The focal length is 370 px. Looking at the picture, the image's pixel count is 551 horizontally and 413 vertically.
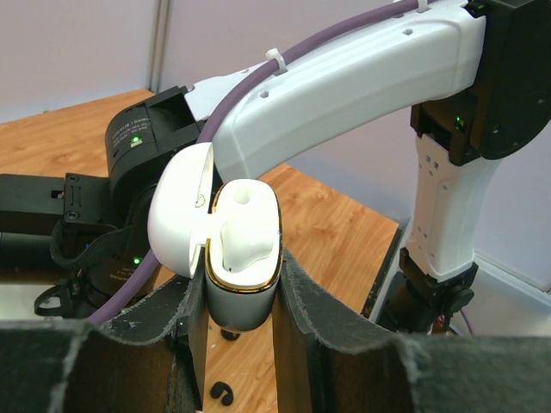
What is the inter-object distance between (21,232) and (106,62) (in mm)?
733

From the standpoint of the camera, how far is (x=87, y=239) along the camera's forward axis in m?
0.215

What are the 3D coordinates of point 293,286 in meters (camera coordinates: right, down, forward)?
(0.004, 0.021, 0.100)

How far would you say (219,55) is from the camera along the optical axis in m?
0.866

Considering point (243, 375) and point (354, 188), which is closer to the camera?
point (243, 375)

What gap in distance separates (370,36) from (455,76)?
0.207 feet

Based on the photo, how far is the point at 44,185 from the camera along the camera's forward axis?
8.65 inches

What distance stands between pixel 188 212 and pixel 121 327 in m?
0.034

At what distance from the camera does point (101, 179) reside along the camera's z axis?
0.241m

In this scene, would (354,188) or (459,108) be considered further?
(354,188)

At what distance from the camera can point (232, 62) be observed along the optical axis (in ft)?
2.819

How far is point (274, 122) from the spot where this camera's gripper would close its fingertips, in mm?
97

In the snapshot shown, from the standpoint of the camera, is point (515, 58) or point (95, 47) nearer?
point (515, 58)

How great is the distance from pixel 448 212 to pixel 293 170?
0.484 meters

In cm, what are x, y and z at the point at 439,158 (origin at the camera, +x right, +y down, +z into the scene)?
(14.3, -4.2, 33.7)

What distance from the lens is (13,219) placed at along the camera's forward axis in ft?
0.657

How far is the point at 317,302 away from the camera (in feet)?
0.294

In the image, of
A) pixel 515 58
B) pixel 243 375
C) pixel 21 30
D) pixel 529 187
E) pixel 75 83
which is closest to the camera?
pixel 243 375

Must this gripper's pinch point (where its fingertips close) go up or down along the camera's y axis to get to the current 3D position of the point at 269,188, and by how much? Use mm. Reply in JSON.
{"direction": "up", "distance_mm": 25}

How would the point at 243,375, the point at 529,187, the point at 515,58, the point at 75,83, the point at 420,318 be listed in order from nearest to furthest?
the point at 243,375
the point at 515,58
the point at 420,318
the point at 529,187
the point at 75,83

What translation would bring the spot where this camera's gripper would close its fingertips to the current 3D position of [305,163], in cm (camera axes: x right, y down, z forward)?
(8.0, -12.1, 73.5)

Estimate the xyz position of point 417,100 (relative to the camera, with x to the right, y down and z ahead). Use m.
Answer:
(0.091, -0.069, 0.250)

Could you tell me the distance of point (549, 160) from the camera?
2.208 ft

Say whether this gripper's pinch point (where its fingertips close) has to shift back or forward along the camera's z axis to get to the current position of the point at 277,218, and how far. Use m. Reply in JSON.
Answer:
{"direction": "back", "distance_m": 0.028}

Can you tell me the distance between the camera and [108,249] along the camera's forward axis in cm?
21.2

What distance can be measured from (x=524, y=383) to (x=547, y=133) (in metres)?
0.773

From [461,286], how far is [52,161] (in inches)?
25.44
